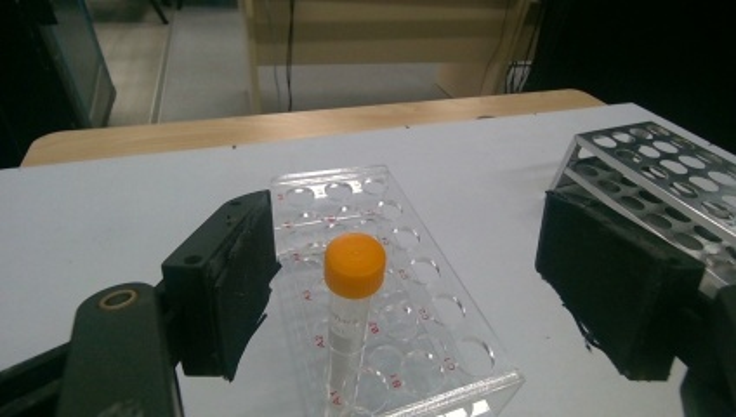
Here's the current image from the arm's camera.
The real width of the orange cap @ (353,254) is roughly 2cm.
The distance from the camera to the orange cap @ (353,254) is 13cm.
